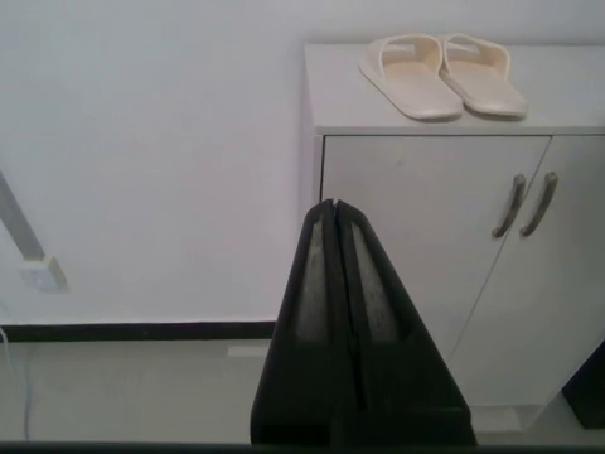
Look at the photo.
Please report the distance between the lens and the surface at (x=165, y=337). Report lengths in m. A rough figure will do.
Somewhere near 0.98 metres.
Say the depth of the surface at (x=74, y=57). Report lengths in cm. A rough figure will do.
Depth: 58 centimetres.
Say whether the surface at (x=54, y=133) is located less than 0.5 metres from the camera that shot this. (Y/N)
N
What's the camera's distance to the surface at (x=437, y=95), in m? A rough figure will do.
About 0.42 metres from the camera.
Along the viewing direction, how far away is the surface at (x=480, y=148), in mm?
413 millimetres from the camera.
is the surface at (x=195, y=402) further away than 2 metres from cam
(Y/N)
N
